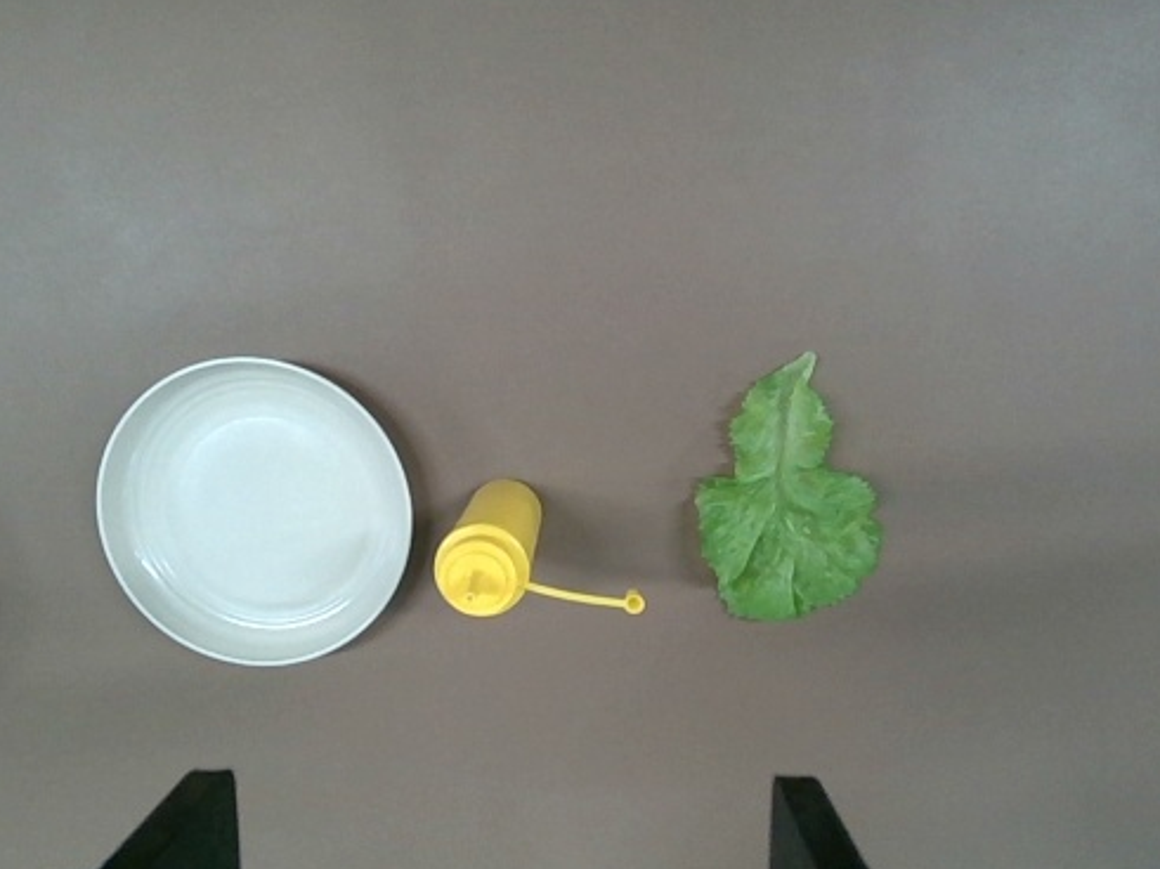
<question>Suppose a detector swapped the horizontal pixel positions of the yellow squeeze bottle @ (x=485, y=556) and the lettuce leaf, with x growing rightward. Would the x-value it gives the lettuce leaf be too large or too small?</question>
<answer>Too small</answer>
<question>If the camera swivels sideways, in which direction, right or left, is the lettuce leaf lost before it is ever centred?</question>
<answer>Left</answer>
